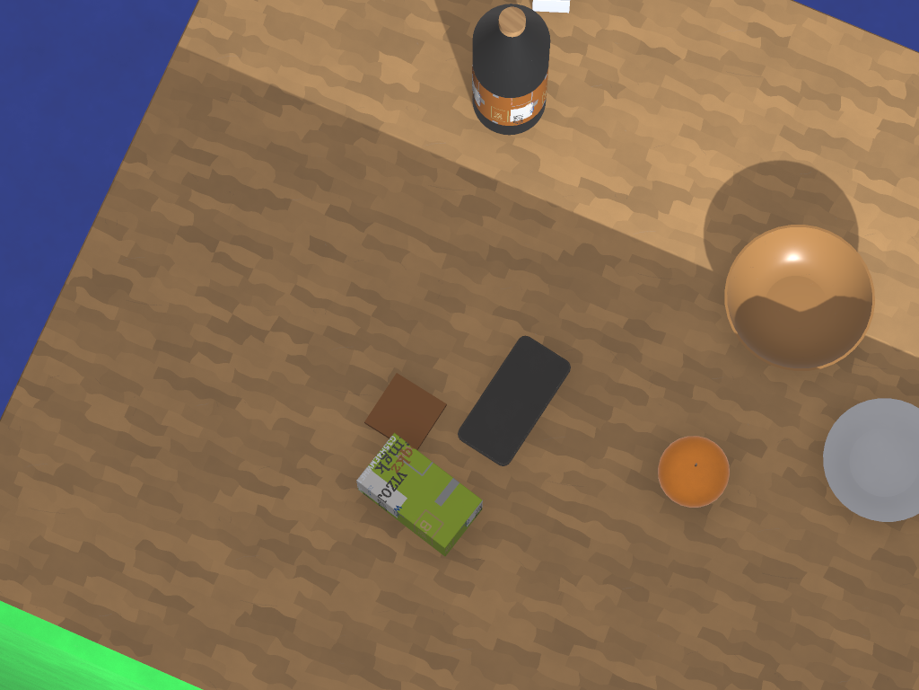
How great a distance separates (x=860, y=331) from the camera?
407.1 cm

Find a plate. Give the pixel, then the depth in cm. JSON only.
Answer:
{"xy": [876, 459], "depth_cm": 407.6}

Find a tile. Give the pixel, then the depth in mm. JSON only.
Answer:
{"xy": [406, 411], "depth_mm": 4084}

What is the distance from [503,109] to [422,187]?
6.19 inches

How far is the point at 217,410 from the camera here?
409.5 centimetres

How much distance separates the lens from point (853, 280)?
13.448 feet

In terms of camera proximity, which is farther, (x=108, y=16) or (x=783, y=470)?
(x=108, y=16)

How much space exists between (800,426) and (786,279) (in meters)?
0.175

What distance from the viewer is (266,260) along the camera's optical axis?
4133 mm

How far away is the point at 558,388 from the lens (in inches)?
161.24

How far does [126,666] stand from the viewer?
3509mm

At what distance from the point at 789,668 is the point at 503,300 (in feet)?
1.787

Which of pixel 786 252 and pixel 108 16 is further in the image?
pixel 108 16

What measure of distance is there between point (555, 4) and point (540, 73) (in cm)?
21.9

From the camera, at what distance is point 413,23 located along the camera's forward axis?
419.5cm

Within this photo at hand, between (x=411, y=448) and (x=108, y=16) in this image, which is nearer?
(x=411, y=448)

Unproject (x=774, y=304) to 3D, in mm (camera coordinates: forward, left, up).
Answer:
(4116, -371, 48)

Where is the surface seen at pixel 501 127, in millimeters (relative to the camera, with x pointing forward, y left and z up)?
(4136, -49, 257)

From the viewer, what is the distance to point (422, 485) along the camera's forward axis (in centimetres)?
401.0
